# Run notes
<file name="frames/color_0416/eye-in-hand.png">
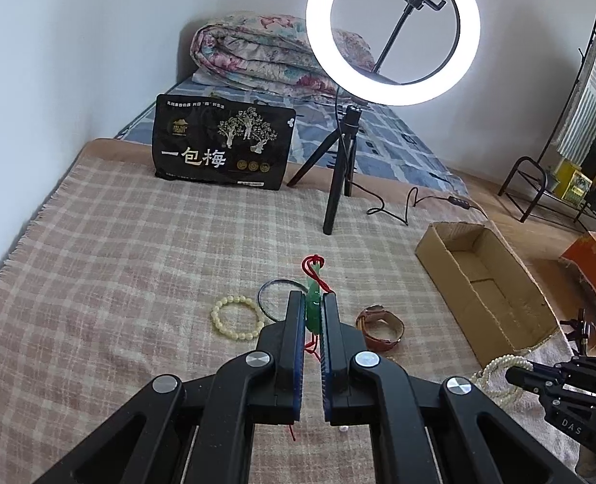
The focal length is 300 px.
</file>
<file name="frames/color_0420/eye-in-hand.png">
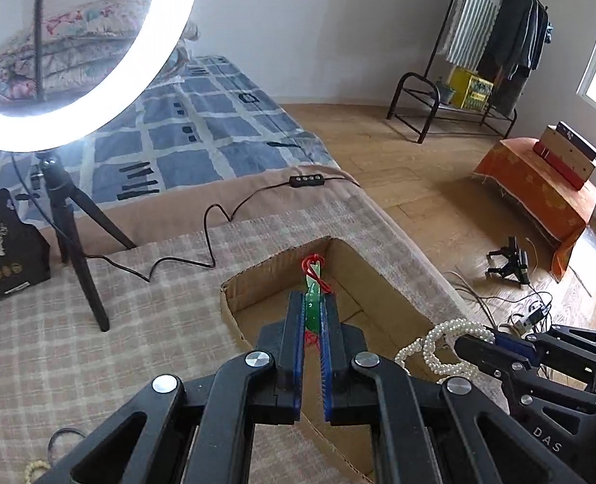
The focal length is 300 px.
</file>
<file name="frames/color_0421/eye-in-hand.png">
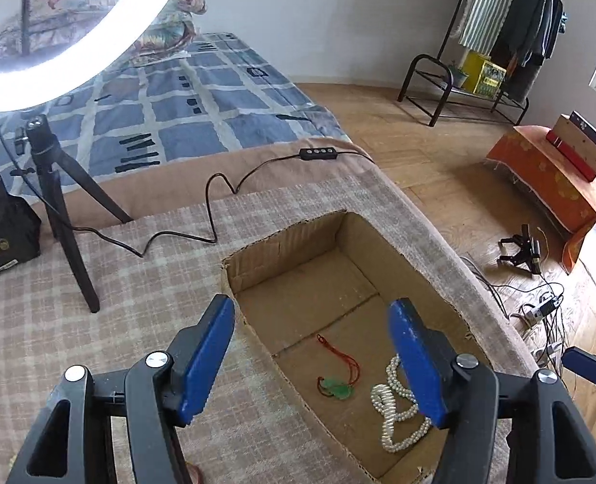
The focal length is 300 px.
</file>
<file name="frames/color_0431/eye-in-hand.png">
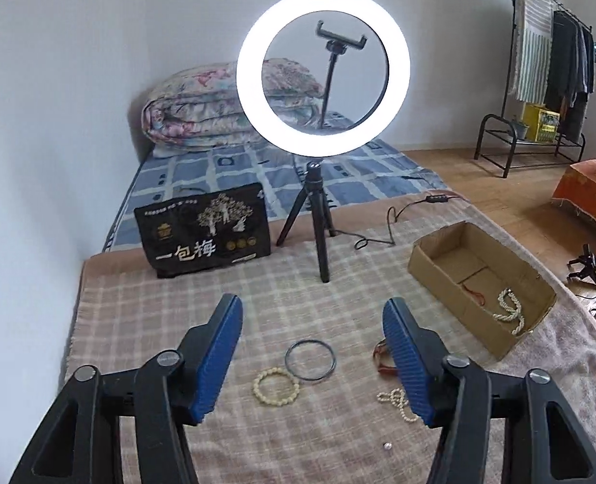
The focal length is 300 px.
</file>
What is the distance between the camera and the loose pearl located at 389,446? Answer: 28.2 cm
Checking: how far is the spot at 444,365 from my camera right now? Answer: 7.3 cm
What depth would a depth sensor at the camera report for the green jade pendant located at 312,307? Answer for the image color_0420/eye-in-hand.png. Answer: 11.8 cm
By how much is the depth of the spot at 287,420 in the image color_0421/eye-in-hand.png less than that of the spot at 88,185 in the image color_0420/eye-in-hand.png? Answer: 22.7 cm
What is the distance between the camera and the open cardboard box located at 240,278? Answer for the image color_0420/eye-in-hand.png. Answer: 31.5 cm
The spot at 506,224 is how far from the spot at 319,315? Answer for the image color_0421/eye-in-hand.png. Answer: 118.1 cm
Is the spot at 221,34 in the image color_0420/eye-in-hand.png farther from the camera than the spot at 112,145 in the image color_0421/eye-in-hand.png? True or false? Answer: True
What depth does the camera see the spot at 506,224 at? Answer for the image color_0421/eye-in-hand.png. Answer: 107.1 cm
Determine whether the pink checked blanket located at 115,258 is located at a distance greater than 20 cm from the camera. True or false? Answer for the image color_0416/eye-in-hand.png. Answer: True
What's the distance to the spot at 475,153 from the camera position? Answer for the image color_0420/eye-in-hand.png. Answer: 178.8 cm
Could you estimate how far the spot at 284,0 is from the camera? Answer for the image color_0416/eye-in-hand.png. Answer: 111.9 cm
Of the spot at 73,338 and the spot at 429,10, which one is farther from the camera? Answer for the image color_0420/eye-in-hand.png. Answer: The spot at 429,10
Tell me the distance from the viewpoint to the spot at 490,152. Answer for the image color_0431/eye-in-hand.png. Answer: 193.4 cm
